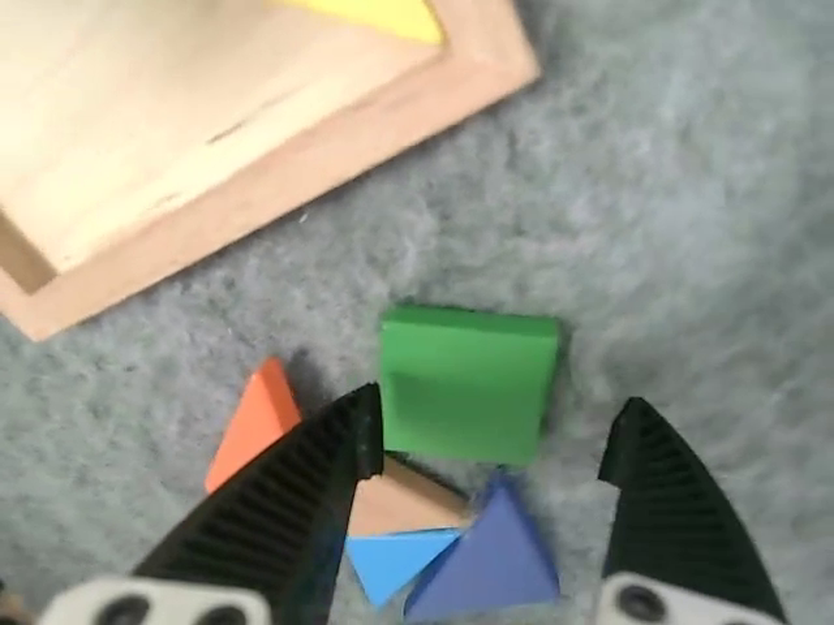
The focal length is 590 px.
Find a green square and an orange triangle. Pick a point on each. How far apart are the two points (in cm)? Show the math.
Green square: at (467, 376), depth: about 12.1 cm
Orange triangle: at (267, 416), depth: about 13.2 cm
Difference in the image plane: about 4.5 cm
Depth difference = 13.2 - 12.1 = 1.1 cm
Straight-line distance = sqrt(difference in the image plane^2 + depth difference^2) = sqrt(4.5^2 + 1.1^2) = 4.6 cm
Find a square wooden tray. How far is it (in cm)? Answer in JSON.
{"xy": [166, 126], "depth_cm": 11.0}
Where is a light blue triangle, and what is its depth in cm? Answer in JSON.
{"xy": [388, 560], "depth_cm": 15.8}
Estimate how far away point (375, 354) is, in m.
0.134
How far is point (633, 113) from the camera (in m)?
0.101
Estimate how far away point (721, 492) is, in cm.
9.5
